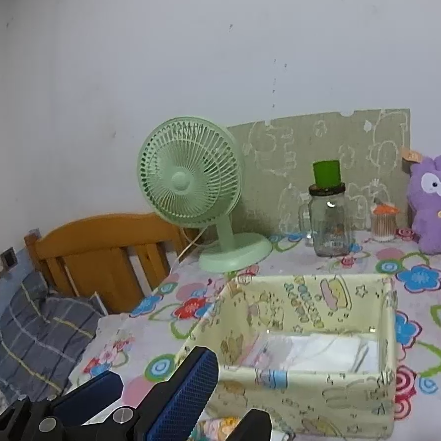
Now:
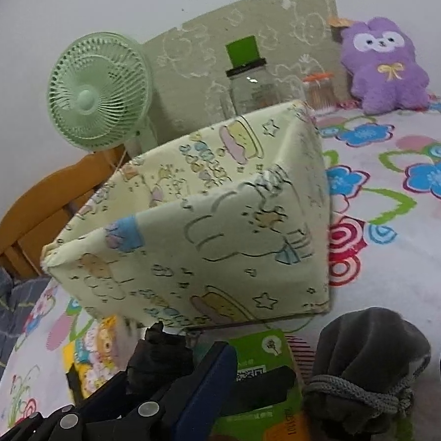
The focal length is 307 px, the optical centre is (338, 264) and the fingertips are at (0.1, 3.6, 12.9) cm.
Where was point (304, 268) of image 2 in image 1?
[385, 417]
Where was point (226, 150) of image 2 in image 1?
[322, 297]
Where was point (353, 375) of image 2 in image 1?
out of view
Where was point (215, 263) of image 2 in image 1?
[333, 408]
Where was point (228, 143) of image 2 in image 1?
[326, 293]
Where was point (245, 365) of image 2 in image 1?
out of view
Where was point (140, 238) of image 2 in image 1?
[286, 386]
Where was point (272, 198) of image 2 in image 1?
[384, 387]
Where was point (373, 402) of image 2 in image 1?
out of view
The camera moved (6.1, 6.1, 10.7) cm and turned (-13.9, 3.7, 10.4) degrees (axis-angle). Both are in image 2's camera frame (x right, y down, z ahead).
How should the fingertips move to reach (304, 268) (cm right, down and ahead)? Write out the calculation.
In image 1: (385, 417)
Lens distortion: too large to triangulate
Depth ≈ 16.3 cm
Right of the camera = (x − centre x) × depth / focal length = (304 − 338) × 16.3 / 307 = -1.8 cm
Down from the camera = (y − centre y) × depth / focal length = (268 − 264) × 16.3 / 307 = 0.2 cm
Offset = (right, down, depth) − fingertips = (-1.8, 0.2, 16.3) − (0.1, 3.6, 12.9) = (-1.9, -3.4, 3.4) cm
Between the fingers? no
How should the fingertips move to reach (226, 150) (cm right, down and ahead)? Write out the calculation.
In image 1: (322, 297)
Lens distortion: too large to triangulate
Depth ≈ 25.5 cm
Right of the camera ≈ -10.3 cm
Down from the camera ≈ -10.6 cm
Offset = (right, down, depth) − fingertips = (-10.3, -10.6, 25.5) − (0.1, 3.6, 12.9) = (-10.4, -14.2, 12.6) cm
Between the fingers? no
